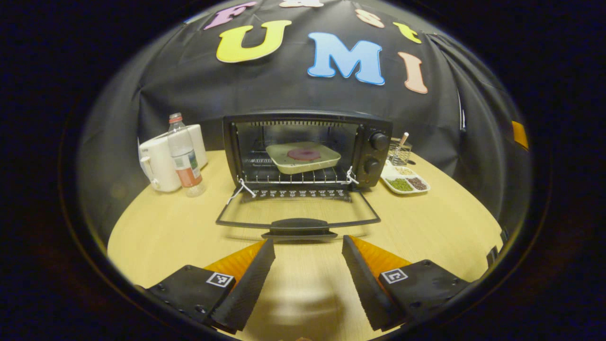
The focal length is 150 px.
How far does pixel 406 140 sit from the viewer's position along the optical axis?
2.105 ft

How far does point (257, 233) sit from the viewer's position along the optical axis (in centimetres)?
24.7

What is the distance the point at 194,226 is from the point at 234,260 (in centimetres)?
23.0

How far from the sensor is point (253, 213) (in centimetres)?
29.4

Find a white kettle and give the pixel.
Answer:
(159,159)

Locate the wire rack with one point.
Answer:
[294, 177]

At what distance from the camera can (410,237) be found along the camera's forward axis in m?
0.223

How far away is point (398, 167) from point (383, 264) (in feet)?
1.582

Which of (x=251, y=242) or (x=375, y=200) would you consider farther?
(x=375, y=200)

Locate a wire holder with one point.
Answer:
(399, 153)

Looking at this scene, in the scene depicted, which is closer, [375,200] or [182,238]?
[182,238]

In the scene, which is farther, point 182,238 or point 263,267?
point 182,238

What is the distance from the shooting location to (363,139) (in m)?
0.291

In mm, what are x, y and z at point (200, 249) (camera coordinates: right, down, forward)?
(-183, 155, 193)

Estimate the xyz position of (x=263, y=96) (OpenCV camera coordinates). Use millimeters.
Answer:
(-158, -350, 519)

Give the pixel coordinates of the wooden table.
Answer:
(166, 232)

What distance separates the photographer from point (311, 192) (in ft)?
1.157

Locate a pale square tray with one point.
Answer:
[303,157]

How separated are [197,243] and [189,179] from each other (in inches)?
7.20

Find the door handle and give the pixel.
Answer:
(298, 225)

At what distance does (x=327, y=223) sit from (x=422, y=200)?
0.315 meters

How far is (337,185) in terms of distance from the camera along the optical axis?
1.153 ft

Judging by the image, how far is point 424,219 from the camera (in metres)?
0.260
